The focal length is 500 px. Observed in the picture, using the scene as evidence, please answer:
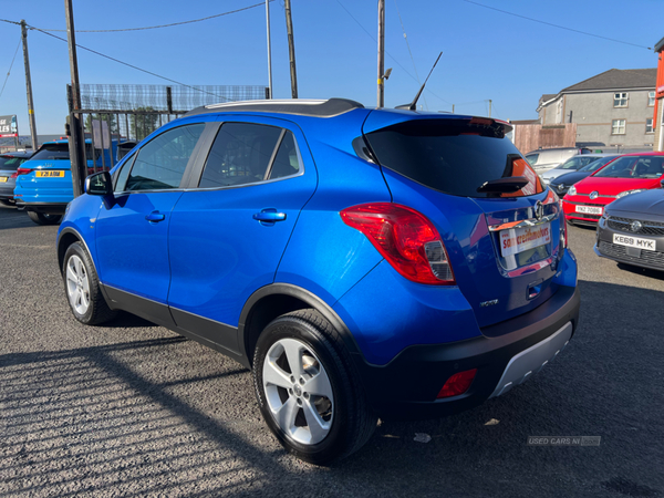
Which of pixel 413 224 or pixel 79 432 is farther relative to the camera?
pixel 79 432

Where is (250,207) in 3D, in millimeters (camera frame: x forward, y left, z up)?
(2598, 426, 217)

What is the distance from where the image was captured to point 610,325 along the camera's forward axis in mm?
4375

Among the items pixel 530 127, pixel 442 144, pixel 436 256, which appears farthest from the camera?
pixel 530 127

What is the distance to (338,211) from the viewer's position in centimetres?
221

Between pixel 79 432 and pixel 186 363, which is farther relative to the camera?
pixel 186 363

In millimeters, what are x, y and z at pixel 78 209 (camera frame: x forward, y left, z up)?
(4277, 2188, 339)

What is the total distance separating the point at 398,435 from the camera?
271 centimetres

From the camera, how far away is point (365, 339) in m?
2.09

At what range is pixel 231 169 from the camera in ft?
9.37

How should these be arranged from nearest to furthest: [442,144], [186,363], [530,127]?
[442,144]
[186,363]
[530,127]

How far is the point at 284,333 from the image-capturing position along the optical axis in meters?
2.38

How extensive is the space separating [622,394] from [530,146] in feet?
114

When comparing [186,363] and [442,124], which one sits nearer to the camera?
[442,124]

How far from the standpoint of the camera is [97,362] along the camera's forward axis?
11.9 ft

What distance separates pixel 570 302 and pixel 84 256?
3647mm

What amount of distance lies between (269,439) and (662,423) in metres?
2.22

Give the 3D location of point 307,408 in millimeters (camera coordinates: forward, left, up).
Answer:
(2406, 121, -775)

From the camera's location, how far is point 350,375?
7.12 feet

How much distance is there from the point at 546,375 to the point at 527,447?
3.14 ft

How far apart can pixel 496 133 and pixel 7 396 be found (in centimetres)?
338

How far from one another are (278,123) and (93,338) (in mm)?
2620

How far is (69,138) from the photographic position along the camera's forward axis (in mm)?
10125
